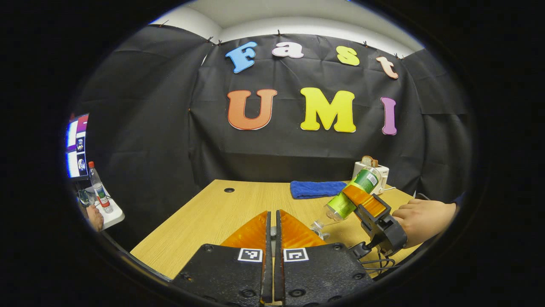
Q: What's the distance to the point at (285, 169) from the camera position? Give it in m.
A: It's about 0.738 m away.
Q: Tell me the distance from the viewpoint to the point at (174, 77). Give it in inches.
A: Maybe 21.5 in.
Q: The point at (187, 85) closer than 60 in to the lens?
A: Yep
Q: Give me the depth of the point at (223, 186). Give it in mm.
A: 670 mm, roughly.
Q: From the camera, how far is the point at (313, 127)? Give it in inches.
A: Its depth is about 27.7 in.
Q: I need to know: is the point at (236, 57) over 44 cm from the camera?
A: Yep
